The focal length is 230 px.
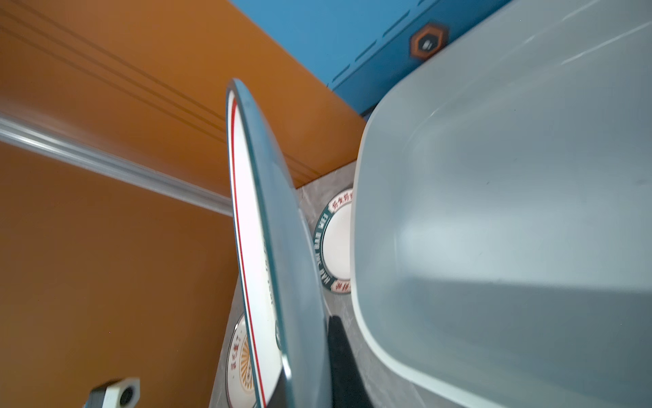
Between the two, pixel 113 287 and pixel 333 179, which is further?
pixel 113 287

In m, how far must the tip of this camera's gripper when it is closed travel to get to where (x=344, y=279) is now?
0.311

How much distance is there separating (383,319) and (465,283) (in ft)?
0.320

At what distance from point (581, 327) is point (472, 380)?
9.9cm

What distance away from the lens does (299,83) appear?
0.355 metres

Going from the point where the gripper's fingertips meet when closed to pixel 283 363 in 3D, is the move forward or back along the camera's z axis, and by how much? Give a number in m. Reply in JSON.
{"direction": "back", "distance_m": 0.031}

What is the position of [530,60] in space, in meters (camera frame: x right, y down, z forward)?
(0.236, -0.142, 0.254)

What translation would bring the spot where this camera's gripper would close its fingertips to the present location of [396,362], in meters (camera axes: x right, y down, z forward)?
(0.070, 0.085, 0.106)

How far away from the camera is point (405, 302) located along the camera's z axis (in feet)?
0.924

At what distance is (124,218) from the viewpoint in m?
0.649

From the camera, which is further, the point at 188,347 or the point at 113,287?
the point at 188,347

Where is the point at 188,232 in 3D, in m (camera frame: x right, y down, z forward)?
(-0.419, 0.105, 0.743)

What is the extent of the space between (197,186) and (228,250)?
23.1cm

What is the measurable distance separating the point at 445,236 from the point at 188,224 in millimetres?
745

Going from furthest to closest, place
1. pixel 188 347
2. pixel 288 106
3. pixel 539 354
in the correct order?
pixel 188 347 → pixel 288 106 → pixel 539 354

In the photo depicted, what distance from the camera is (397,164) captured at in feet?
1.173

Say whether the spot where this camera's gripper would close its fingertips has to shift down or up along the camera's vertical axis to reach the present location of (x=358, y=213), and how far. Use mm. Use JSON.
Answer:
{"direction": "up", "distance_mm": 31}

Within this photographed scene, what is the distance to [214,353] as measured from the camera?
71.7 cm

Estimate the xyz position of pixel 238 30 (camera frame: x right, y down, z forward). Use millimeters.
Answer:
(-104, -202, 297)

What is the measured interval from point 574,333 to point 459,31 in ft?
0.966

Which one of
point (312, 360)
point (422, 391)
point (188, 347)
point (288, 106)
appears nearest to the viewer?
point (312, 360)

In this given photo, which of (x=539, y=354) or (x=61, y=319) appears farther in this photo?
(x=61, y=319)

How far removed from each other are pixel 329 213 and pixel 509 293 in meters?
0.303

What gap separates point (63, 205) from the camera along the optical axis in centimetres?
57.6

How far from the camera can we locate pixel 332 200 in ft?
1.544

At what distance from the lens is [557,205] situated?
0.713 ft

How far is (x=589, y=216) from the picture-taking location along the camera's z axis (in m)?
0.200
